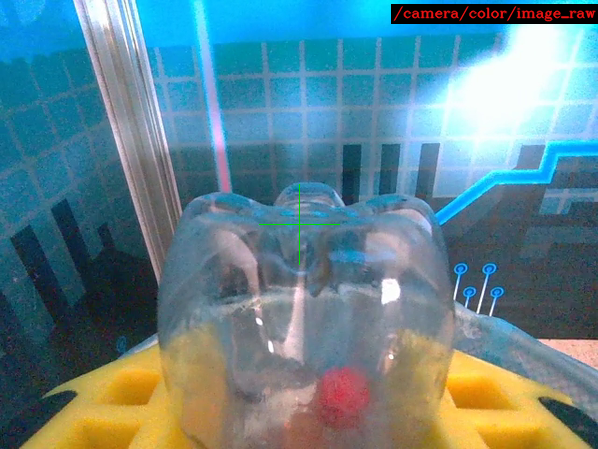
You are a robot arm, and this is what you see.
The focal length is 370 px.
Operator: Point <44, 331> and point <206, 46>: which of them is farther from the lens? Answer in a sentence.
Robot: Point <206, 46> sits farther back.
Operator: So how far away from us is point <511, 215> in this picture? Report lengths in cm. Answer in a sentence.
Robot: That's 43.5 centimetres.
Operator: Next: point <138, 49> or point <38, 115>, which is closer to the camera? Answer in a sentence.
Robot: It looks like point <38, 115> is nearer.
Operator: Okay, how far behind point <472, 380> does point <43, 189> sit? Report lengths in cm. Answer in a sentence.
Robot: Point <43, 189> is 21.2 centimetres farther back.
